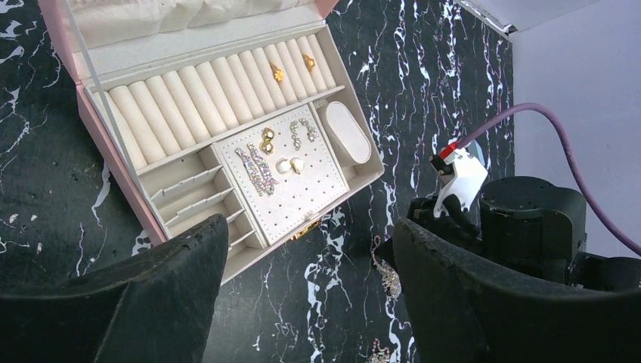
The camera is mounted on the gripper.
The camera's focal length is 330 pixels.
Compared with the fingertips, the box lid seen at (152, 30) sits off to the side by 111 mm to the left.
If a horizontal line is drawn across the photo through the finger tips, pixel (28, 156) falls above it.
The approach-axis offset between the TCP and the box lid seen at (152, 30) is 146 mm.
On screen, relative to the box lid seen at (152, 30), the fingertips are lower.
